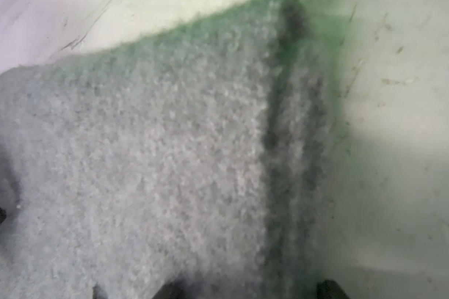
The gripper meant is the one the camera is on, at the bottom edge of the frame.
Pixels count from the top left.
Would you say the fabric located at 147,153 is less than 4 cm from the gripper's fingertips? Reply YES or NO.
NO
